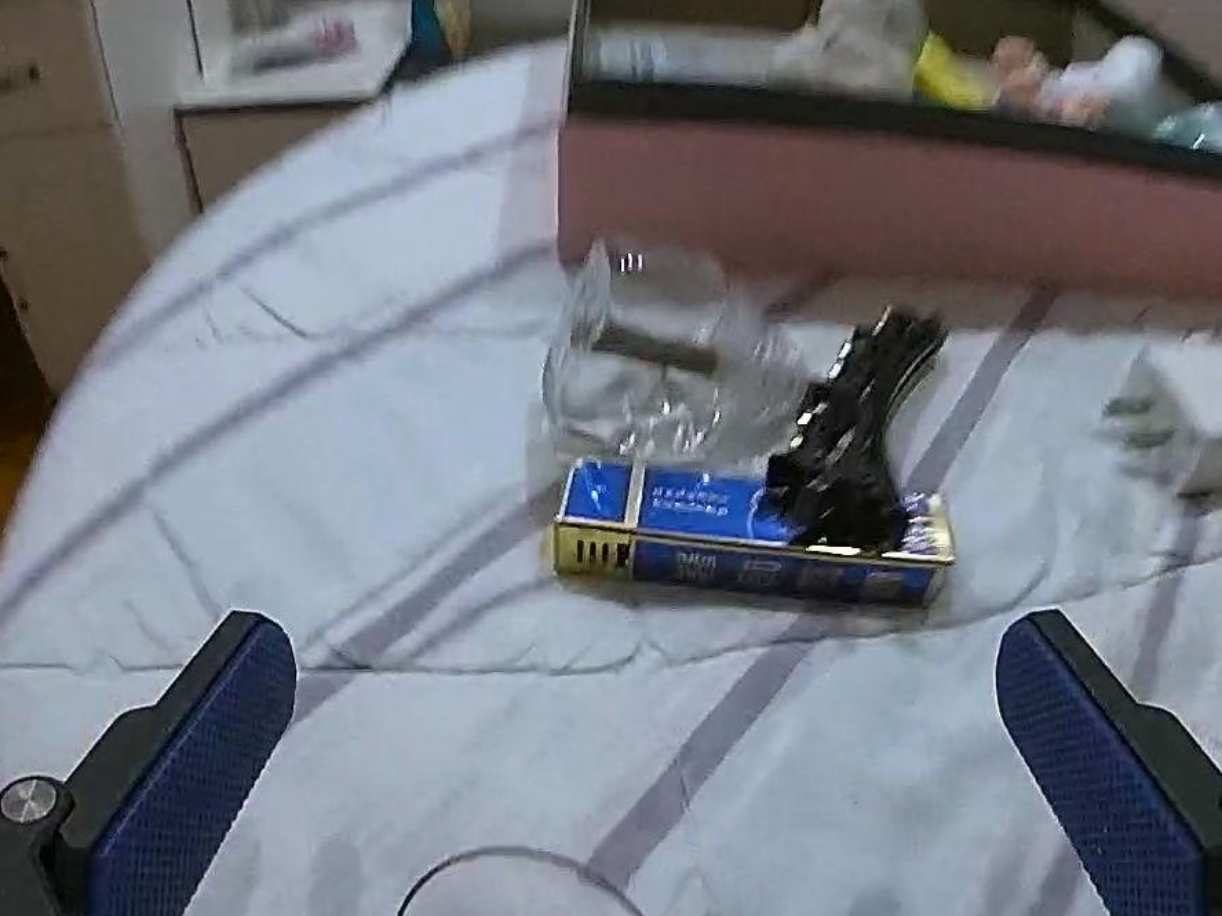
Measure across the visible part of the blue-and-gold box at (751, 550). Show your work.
True size ≈ 2.2 cm
Edge pixels: (747, 591), (759, 479)
Size in the image = sqrt((759 - 747)^2 + (591 - 479)^2) = 113 px
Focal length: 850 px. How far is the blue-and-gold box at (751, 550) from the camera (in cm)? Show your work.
Distance = focal length * true size / size in the image = 850 * 2.2 / 113 = 16.5 cm
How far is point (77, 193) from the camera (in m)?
0.890
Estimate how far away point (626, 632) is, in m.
0.152
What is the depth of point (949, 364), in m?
0.220
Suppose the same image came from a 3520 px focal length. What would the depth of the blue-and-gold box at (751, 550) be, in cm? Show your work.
Distance = focal length * true size / size in the image = 3520 * 2.2 / 113 = 68.5 cm
